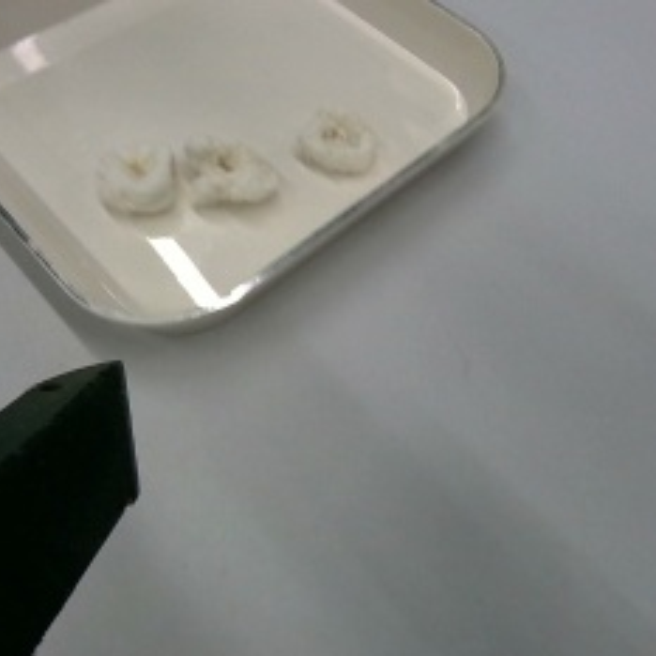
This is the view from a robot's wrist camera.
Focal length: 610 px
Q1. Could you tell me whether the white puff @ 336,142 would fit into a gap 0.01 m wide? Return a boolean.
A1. false

